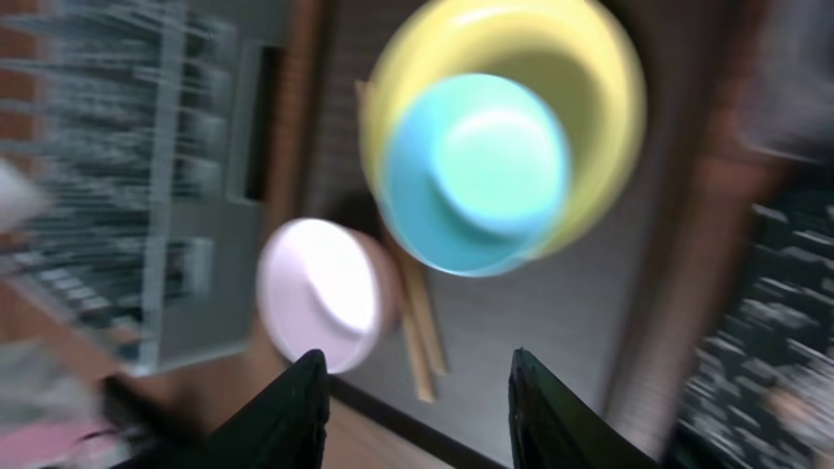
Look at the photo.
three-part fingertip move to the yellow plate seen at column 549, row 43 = 8.6cm to the right, 6.9cm up, 22.5cm forward
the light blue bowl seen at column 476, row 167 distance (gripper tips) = 22.1cm
